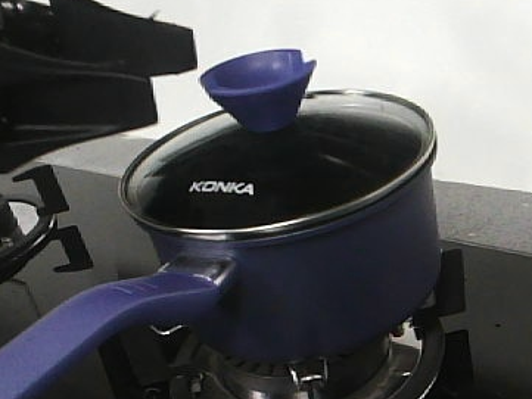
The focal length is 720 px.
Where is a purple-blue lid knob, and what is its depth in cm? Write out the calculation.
Position in the image: (258, 86)
Endpoints: (218, 103), (308, 80)
Apparent size = √((308 - 218)² + (103 - 80)²) = 93 px
Actual size ≈ 4.8 cm
Depth = focal length × actual size / apparent size = 720 × 4.8 / 93 = 37.2 cm
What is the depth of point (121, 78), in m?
0.32
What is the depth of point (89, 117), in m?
0.32
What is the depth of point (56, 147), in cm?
32.3
